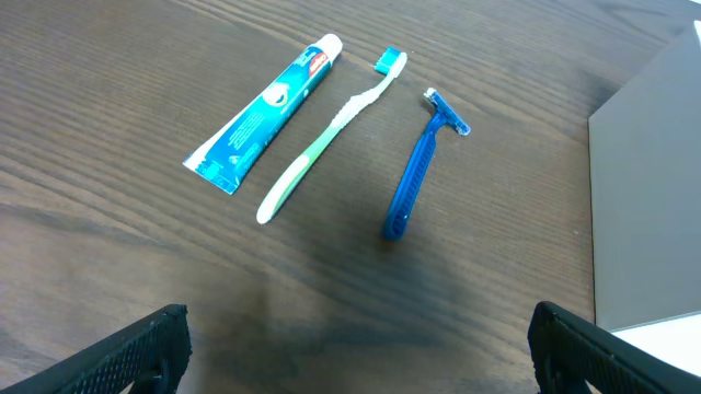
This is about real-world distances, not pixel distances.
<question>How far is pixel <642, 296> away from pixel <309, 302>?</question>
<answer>Around 171 mm, point to point.</answer>
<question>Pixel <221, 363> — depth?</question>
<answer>Estimated at 165 mm.</answer>
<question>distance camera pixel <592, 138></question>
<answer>About 282 mm from the camera.</answer>
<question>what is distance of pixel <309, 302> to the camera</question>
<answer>The camera is 186 mm from pixel <309, 302>.</answer>
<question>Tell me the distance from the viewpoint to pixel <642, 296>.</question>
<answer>Close to 180 mm.</answer>
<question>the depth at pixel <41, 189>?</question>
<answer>The camera is 189 mm from pixel <41, 189>.</answer>
